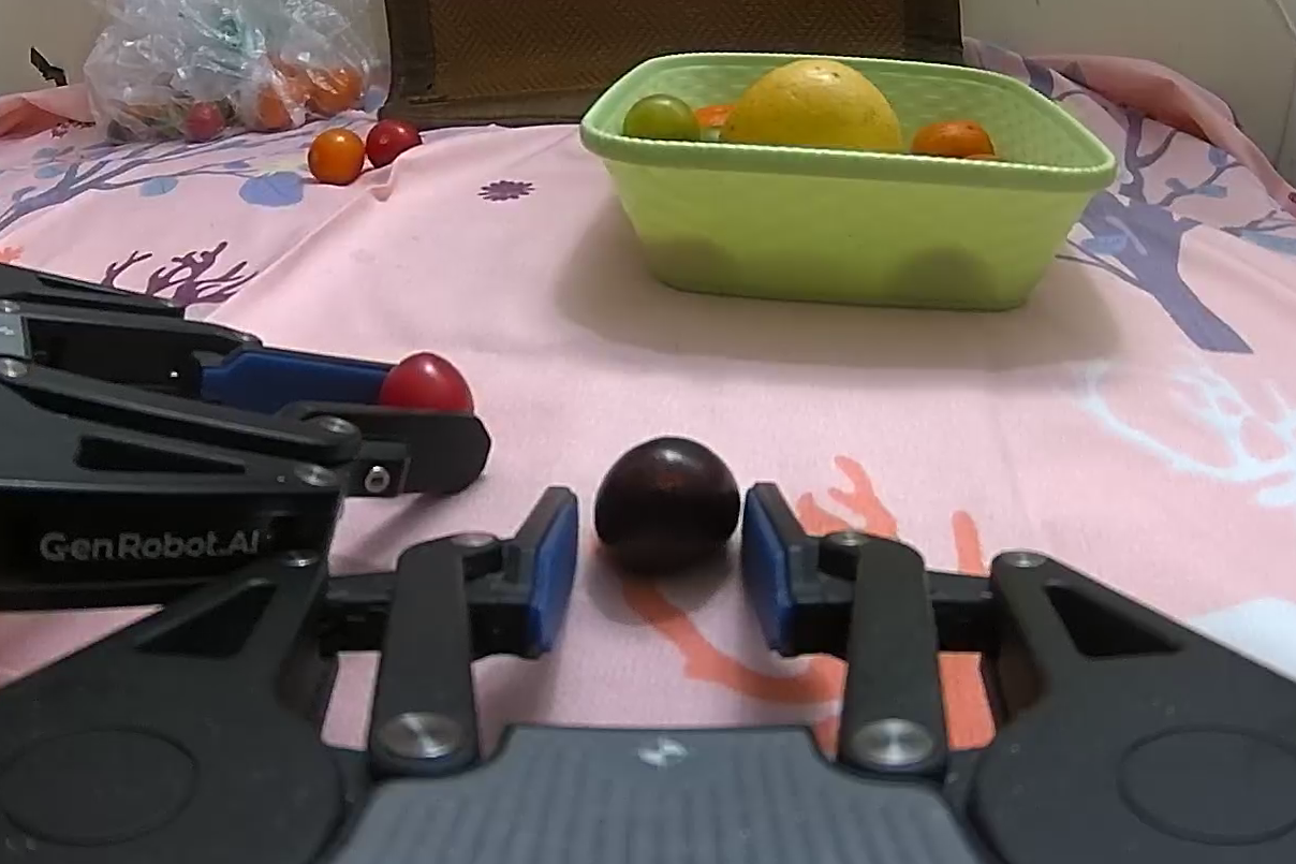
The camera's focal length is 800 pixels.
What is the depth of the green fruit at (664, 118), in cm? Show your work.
Physical size: about 2.5 cm
Opposite edges: (624, 118), (695, 118)
Size in the image = 695 - 624 = 71 px
Depth = focal length * physical size / size in the image = 800 * 2.5 / 71 = 28.2 cm
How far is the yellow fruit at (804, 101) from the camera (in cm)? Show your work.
Physical size: about 5.0 cm
Opposite edges: (739, 98), (890, 107)
Size in the image = sqrt((890 - 739)^2 + (107 - 98)^2) = 151 px
Depth = focal length * physical size / size in the image = 800 * 5.0 / 151 = 26.5 cm
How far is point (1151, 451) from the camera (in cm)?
17.9
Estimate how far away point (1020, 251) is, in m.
0.231
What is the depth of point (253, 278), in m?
0.277
